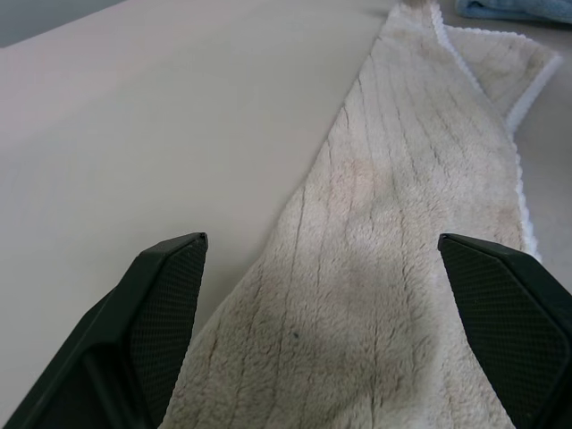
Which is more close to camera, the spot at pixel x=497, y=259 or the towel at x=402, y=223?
the spot at pixel x=497, y=259

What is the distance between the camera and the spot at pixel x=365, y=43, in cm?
33 centimeters

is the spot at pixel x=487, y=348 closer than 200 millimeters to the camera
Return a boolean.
true

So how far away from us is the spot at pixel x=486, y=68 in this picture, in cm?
28 centimeters

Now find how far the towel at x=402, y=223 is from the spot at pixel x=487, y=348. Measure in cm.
8 centimeters

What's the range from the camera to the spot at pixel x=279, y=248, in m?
0.15 meters

